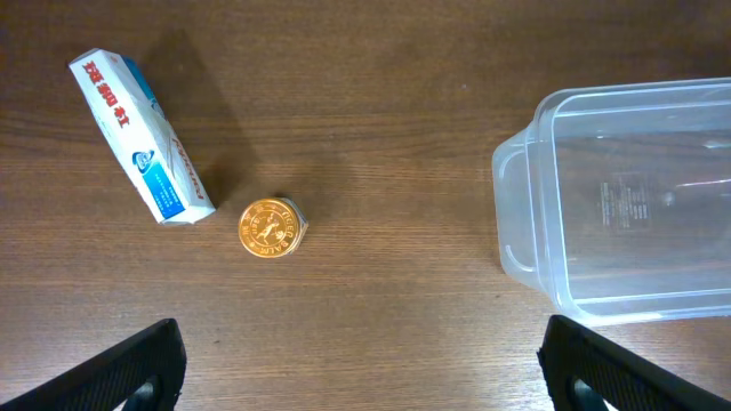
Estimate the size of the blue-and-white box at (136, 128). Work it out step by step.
True size ≈ 12.7 cm
Edge pixels: (92, 50), (189, 222)
Apparent size = √((189 − 92)² + (222 − 50)²) = 197 px
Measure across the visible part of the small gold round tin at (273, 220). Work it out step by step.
True size ≈ 3.8 cm
Edge pixels: (273, 198), (273, 257)
Apparent size = 257 − 198 = 59 px
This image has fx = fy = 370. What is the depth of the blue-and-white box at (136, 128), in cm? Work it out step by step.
Distance from the camera = focal length × true size / apparent size = 370 × 12.7 / 197 = 23.9 cm
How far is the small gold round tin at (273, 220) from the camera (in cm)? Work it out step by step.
Distance from the camera = focal length × true size / apparent size = 370 × 3.8 / 59 = 23.8 cm
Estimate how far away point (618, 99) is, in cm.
21.2
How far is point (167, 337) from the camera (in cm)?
8.7
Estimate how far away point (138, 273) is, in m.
0.283
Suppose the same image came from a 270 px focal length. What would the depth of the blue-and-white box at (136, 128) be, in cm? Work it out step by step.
Distance from the camera = focal length × true size / apparent size = 270 × 12.7 / 197 = 17.4 cm
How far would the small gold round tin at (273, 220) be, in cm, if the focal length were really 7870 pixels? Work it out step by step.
Distance from the camera = focal length × true size / apparent size = 7870 × 3.8 / 59 = 506.9 cm
